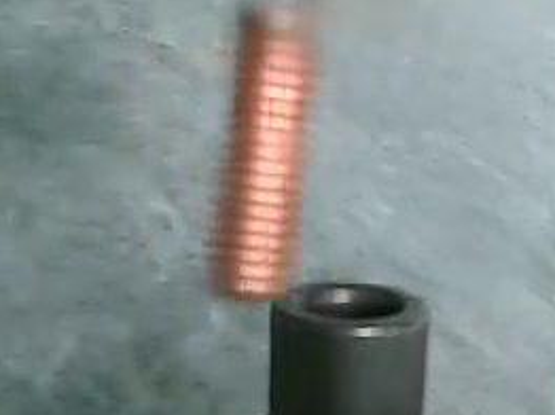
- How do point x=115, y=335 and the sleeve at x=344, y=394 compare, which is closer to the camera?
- The sleeve at x=344, y=394.
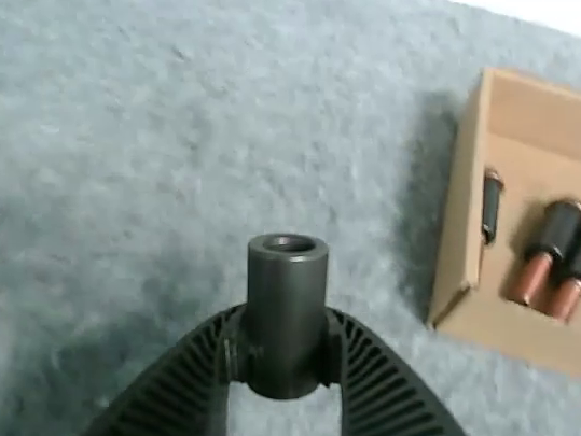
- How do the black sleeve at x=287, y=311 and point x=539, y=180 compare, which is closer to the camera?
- The black sleeve at x=287, y=311.
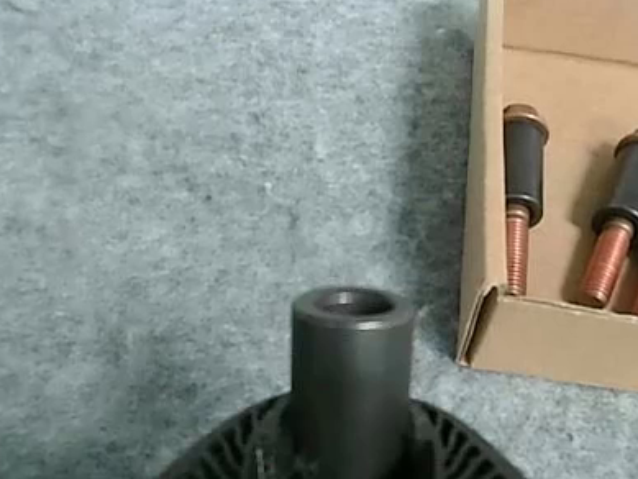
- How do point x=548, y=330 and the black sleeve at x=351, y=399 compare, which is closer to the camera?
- The black sleeve at x=351, y=399.
